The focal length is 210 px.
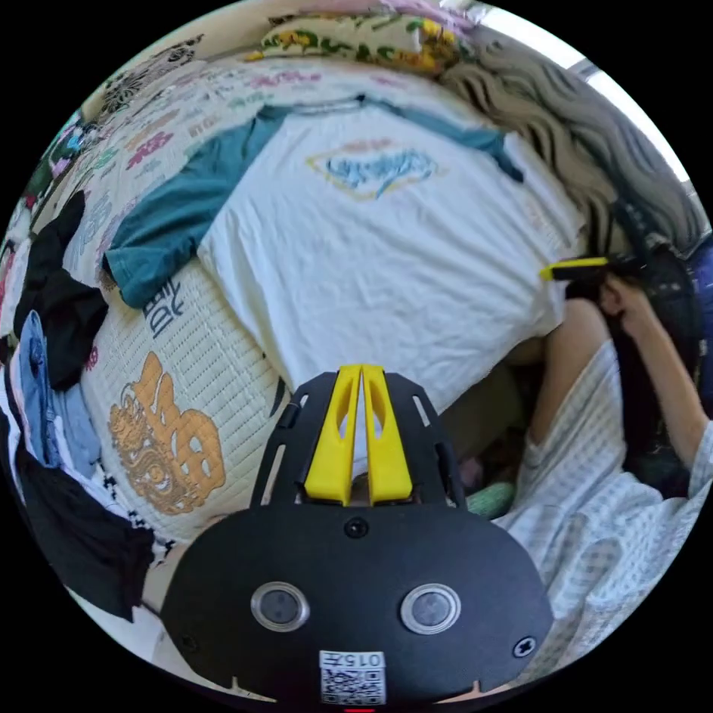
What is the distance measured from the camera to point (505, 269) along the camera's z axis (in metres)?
0.255

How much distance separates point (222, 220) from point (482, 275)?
33.6 cm

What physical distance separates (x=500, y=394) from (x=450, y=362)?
0.868m

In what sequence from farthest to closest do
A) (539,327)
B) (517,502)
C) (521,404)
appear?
(521,404) > (539,327) > (517,502)

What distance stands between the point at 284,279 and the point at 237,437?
0.547 ft

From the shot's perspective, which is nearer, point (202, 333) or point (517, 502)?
point (202, 333)

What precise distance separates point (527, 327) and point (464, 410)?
624mm

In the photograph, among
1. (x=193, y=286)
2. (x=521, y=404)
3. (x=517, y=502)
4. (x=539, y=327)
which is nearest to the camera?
(x=193, y=286)

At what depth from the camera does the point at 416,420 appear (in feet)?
0.271

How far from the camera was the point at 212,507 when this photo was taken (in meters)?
0.177

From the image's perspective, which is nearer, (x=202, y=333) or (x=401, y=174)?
(x=202, y=333)

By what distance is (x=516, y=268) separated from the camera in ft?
0.855

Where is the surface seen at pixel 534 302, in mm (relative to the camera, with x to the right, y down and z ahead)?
(297, -91, 272)

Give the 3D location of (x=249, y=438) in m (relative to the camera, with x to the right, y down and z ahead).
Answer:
(-0.106, 0.080, 0.186)

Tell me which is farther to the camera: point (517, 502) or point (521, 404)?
point (521, 404)

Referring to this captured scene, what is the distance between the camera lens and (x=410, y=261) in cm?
22.6

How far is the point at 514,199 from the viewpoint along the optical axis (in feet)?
0.929

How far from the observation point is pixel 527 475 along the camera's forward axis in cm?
24.9

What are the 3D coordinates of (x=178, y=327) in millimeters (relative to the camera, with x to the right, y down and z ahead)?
(-190, -32, 179)

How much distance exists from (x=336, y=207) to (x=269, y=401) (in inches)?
8.95

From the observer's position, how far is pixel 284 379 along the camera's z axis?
19.3cm

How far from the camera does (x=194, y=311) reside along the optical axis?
0.184 meters

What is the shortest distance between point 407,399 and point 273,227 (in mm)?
229
